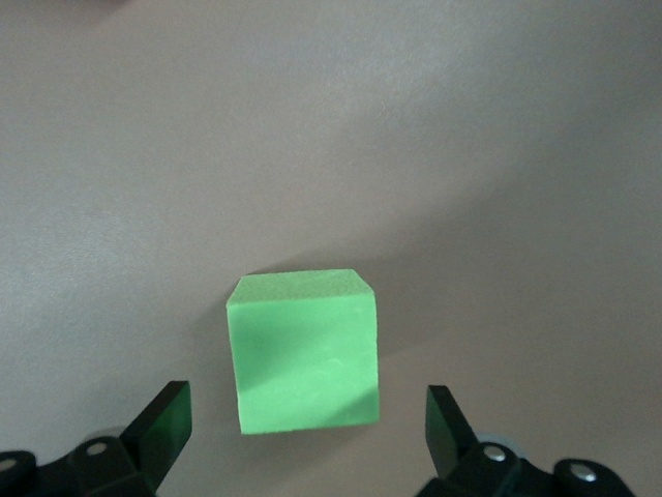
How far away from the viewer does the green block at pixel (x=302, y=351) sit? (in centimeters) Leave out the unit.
16.2
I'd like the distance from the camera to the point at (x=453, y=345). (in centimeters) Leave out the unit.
23.4
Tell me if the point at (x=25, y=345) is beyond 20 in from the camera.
No.
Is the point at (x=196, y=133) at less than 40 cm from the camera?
Yes.
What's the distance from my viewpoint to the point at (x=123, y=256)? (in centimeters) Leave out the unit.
20.9
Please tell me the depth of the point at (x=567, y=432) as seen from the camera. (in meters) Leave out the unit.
0.250
